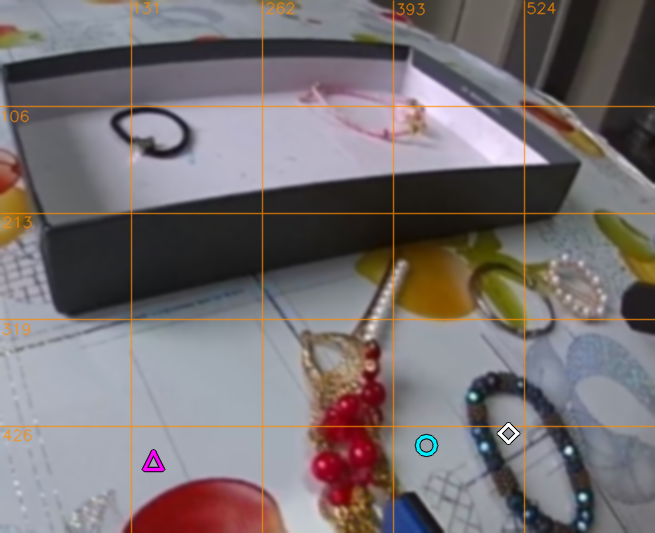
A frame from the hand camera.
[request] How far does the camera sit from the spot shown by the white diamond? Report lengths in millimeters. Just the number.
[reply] 189
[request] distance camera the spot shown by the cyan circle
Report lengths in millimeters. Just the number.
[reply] 176
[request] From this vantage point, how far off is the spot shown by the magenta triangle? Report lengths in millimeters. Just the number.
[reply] 146
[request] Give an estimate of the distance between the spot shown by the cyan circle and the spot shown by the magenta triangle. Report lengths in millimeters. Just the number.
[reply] 91
